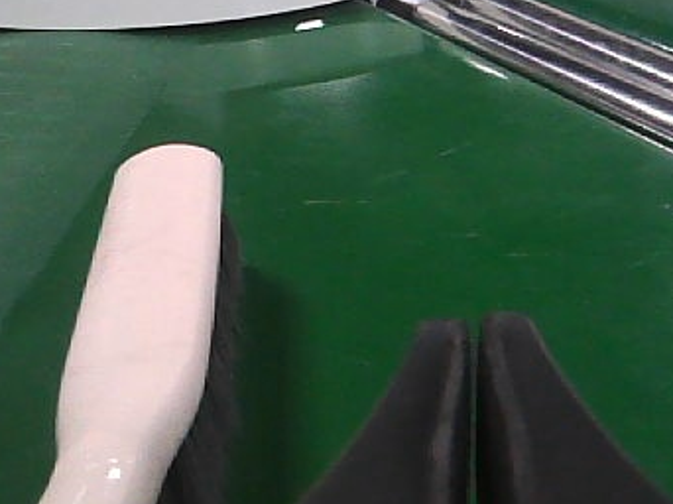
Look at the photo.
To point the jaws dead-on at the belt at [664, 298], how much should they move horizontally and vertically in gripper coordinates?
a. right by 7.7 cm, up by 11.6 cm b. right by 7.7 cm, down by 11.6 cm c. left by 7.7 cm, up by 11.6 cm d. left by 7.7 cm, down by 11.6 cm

b

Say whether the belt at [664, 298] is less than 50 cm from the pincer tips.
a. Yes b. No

a

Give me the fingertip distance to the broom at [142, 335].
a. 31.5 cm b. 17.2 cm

b

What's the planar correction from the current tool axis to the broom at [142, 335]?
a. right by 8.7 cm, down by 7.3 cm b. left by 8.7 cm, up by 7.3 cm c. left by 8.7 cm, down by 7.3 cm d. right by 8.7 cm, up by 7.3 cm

c

